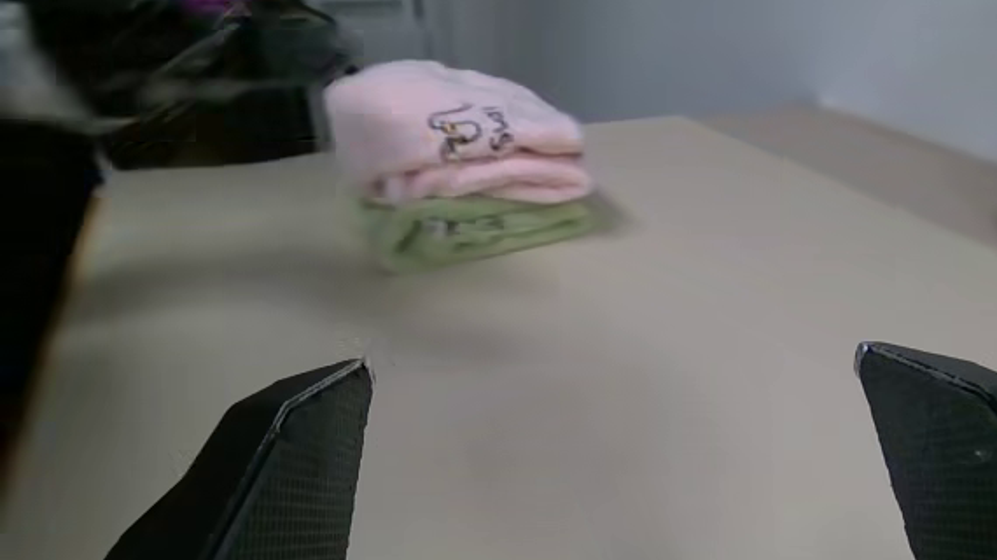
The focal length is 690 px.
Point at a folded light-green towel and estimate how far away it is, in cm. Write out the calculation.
Location: (469, 228)
Edges: (483, 196), (485, 257)
Span in the image = √((485 − 483)² + (257 − 196)²) = 61 px
Actual span ≈ 4.2 cm
Distance from the camera = focal length × actual span ÷ span in the image = 690 × 4.2 ÷ 61 = 47.5 cm
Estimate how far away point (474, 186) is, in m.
0.467
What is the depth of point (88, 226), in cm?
51.2
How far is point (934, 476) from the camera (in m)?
0.081
